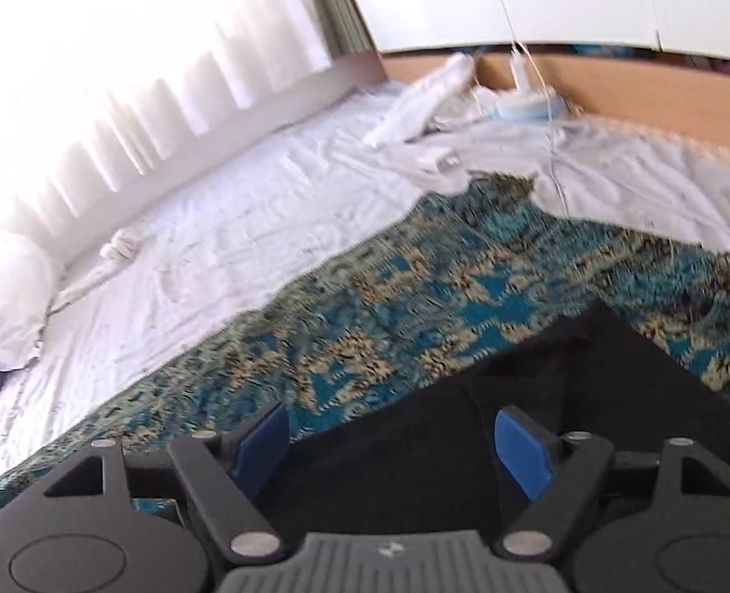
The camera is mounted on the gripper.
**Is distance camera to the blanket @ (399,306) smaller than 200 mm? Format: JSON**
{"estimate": false}

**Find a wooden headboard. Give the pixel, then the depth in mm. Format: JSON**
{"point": [680, 93], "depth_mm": 553}

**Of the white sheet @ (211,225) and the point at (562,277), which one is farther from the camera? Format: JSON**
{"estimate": "white sheet @ (211,225)"}

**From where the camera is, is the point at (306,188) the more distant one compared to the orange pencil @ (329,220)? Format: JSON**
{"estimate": null}

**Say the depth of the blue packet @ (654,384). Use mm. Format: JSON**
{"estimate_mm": null}

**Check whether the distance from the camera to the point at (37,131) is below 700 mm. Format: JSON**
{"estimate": false}

